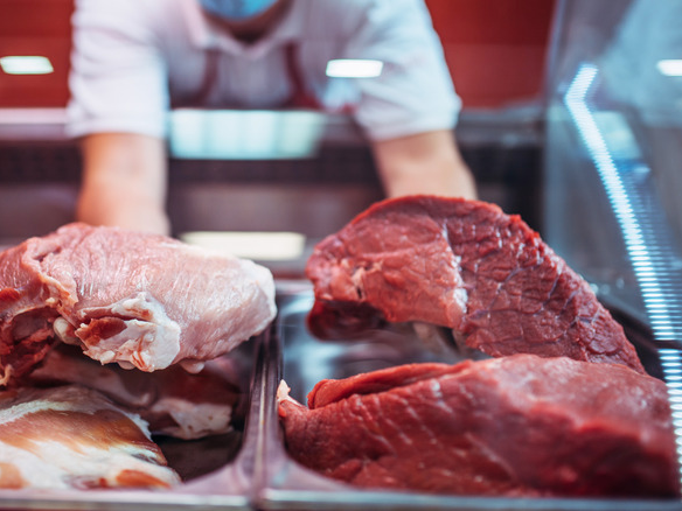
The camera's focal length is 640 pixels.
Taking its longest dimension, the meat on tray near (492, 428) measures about two hundred forty-six millimetres.
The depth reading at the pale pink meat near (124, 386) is five hundred forty-two millimetres.
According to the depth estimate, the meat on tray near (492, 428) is three hundred ninety-six millimetres from the camera.
